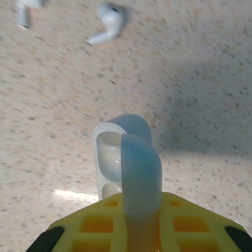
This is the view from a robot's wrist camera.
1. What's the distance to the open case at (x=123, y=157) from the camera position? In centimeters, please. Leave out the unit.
6.7
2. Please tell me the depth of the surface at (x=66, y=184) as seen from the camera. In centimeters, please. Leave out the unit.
17.7
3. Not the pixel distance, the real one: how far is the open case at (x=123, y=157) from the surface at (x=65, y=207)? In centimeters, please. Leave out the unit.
13.6
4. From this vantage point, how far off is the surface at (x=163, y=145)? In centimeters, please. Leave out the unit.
15.5
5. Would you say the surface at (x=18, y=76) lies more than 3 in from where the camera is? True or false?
true
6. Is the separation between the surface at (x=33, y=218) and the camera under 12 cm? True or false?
false
